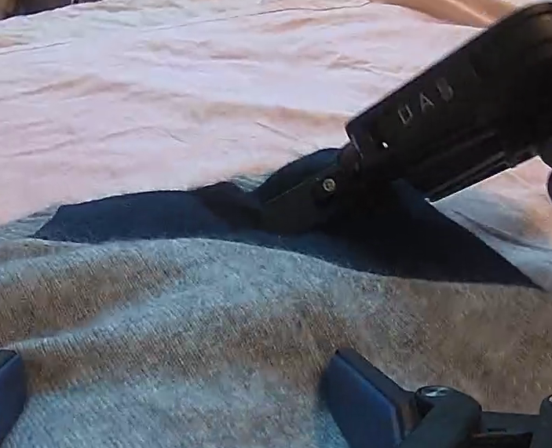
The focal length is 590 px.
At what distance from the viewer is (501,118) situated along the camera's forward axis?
0.167m

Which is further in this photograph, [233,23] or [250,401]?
[233,23]

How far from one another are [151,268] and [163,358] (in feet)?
0.103

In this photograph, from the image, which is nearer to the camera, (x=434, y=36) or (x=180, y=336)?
(x=180, y=336)

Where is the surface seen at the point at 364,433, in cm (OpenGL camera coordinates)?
(2.0, -4.4, -11.9)

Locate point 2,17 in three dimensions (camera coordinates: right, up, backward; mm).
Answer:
(-588, 462, -1136)

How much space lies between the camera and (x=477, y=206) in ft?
0.930

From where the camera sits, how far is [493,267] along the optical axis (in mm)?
189

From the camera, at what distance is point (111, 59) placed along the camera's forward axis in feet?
1.419

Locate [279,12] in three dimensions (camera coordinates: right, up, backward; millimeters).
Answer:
(8, 213, -570)

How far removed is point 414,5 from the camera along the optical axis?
0.623 meters

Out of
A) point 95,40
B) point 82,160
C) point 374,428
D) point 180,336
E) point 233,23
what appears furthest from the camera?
point 233,23

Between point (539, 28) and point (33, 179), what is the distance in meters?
0.240

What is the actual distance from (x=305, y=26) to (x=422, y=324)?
1.430 ft

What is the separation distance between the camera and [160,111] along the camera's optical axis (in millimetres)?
356

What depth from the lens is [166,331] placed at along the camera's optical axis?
142mm

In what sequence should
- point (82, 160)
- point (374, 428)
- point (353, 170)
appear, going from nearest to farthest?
point (374, 428)
point (353, 170)
point (82, 160)

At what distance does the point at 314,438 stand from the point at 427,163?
97mm

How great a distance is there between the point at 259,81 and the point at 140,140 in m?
0.121

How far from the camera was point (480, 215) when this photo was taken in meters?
0.278

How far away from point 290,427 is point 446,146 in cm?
9.7

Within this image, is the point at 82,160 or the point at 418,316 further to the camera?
the point at 82,160

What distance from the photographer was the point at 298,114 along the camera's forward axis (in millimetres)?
362
